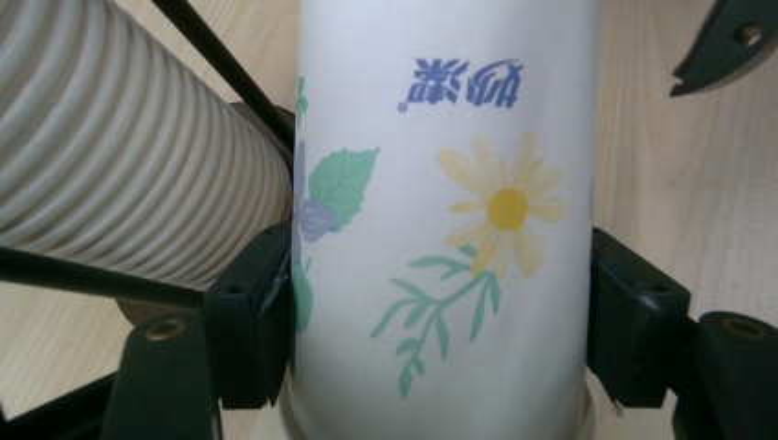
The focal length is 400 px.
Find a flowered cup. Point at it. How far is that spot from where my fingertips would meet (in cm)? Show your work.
Where the fingertips would meet: pixel (423, 246), depth ≈ 11.4 cm
Flowered cup: pixel (446, 87), depth ≈ 4.8 cm
Ahead = object depth - fingertip depth = 4.8 - 11.4 = -6.6 cm
Right of the fingertips ≈ -0.3 cm
Down from the fingertips ≈ -2.4 cm
Distance = sqrt(ahead^2 + right^2 + down^2) = sqrt((-6.6)^2 + (-0.3)^2 + (-2.4)^2) = 7.0 cm
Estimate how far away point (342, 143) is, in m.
0.053
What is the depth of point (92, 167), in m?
0.085
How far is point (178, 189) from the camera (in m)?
0.105
